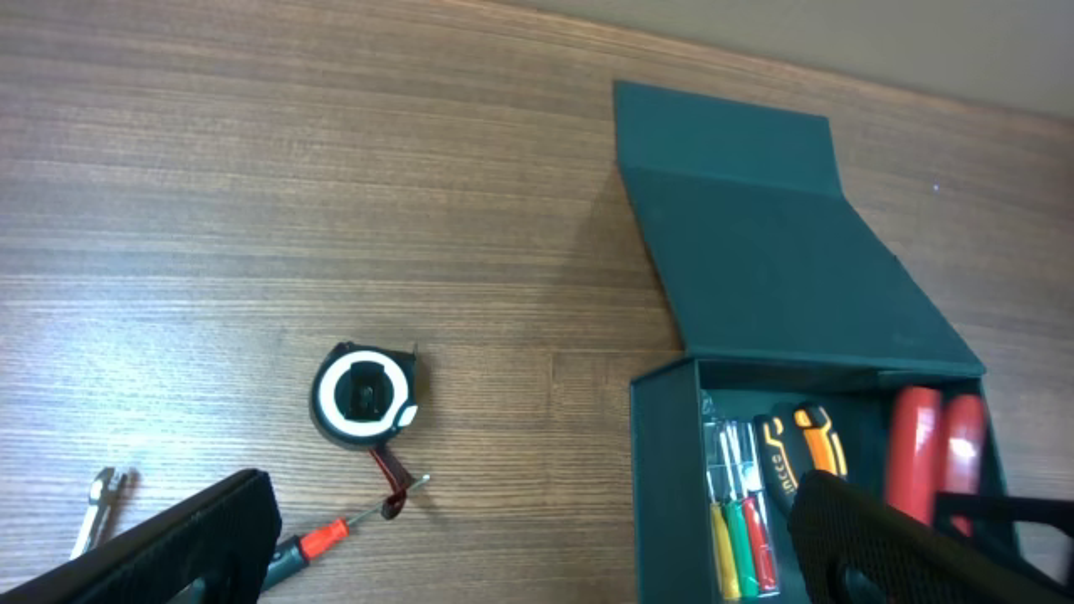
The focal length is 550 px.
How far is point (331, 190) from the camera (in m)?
0.35
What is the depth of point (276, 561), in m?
0.27
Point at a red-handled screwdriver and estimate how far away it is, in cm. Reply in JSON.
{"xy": [299, 551], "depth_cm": 27.5}
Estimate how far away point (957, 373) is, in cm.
32.6
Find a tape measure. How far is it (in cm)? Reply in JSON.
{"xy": [363, 408], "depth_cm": 28.3}
